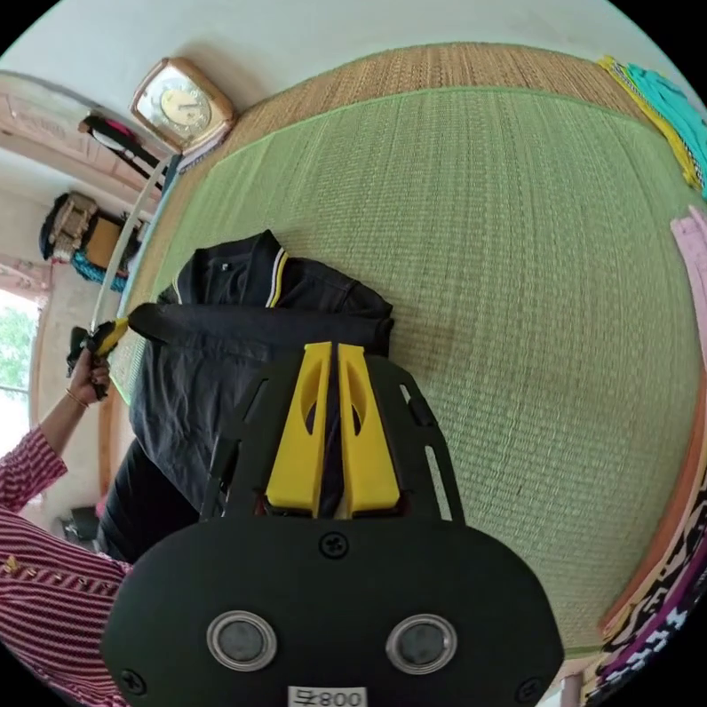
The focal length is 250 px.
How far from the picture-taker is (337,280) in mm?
361

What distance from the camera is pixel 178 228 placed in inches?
29.28

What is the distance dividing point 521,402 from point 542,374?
0.133 feet

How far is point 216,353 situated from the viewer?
17.90 inches

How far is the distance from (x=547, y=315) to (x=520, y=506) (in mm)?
223

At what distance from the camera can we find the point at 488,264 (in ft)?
0.94

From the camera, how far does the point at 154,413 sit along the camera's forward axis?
0.53 meters

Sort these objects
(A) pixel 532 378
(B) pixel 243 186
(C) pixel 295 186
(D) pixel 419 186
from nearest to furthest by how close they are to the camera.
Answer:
(A) pixel 532 378
(D) pixel 419 186
(C) pixel 295 186
(B) pixel 243 186

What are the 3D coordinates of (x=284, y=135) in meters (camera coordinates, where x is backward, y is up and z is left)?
(-0.534, 0.624, 0.185)

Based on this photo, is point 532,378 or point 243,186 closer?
point 532,378

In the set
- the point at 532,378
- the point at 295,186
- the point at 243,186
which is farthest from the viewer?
the point at 243,186

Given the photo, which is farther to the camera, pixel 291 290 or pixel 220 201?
pixel 220 201

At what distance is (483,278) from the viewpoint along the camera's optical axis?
286 millimetres

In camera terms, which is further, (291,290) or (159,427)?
(159,427)

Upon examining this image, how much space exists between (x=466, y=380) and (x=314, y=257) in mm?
310

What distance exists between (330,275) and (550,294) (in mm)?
305

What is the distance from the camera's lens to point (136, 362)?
0.70 metres

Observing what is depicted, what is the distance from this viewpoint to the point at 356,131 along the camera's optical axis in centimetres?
42.0

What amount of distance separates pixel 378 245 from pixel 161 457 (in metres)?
0.67

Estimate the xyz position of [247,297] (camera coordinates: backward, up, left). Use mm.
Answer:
(-442, 107, 201)

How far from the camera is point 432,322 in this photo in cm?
30.6

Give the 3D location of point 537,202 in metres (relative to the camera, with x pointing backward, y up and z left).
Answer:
(-0.259, 0.210, -0.264)

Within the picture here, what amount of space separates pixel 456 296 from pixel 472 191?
0.18 metres
